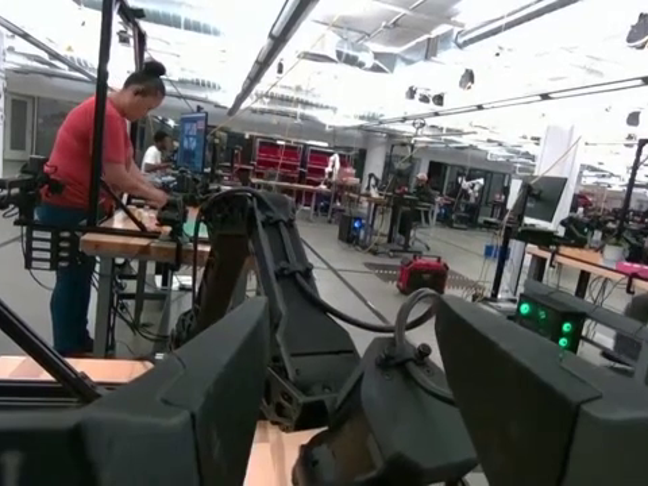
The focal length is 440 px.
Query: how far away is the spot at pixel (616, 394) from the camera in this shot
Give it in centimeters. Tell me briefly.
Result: In camera coordinates, the spot at pixel (616, 394) has a depth of 6.0 cm.
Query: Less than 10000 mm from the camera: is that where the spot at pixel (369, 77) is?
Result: yes
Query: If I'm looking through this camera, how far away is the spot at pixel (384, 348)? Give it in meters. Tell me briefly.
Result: Seen from the camera, the spot at pixel (384, 348) lies at a depth of 0.246 m.
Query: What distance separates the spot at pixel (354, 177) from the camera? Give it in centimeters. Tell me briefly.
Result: The z-distance from the camera to the spot at pixel (354, 177) is 596.1 cm.
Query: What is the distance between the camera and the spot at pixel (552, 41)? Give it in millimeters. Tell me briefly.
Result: The spot at pixel (552, 41) has a depth from the camera of 4294 mm.
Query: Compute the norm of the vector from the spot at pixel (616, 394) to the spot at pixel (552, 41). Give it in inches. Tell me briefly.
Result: From the spot at pixel (616, 394) to the spot at pixel (552, 41) it is 204.5 in.
